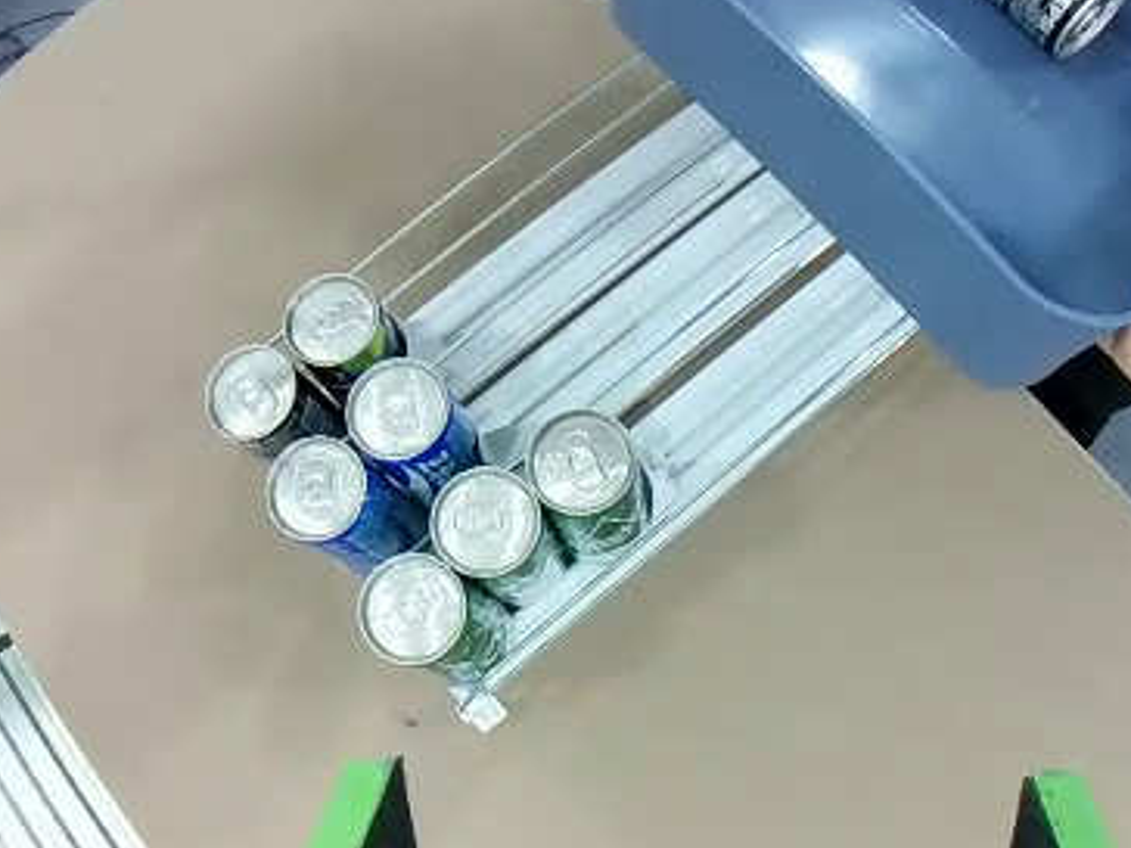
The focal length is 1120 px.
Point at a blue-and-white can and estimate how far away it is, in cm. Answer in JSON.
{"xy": [408, 424], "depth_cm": 52.2}
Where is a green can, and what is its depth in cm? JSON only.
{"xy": [588, 476], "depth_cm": 51.4}
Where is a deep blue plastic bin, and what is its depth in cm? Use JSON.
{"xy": [1017, 191], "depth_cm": 45.9}
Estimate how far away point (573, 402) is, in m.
0.665
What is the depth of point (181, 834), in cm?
61.2
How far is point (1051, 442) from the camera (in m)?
0.664
